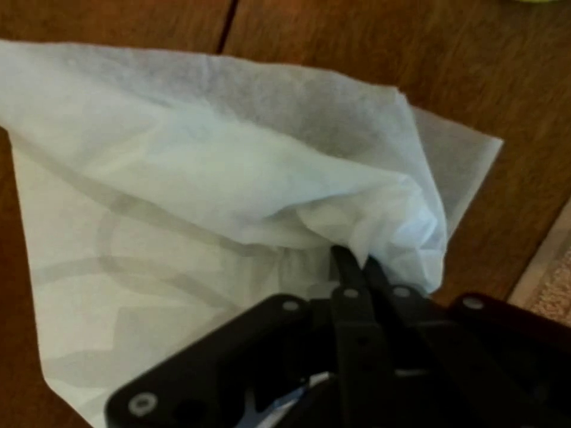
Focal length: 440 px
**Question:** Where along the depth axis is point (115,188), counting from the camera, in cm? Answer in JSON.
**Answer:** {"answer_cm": 15.5}

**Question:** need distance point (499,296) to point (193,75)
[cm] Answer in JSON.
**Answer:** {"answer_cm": 14.6}

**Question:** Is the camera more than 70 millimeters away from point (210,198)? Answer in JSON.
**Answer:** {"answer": true}

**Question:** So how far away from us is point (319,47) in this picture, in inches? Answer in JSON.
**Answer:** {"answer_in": 5.9}

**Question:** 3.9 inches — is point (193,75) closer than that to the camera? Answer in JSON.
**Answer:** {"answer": false}

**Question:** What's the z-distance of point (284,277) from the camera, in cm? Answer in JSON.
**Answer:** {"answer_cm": 16.7}

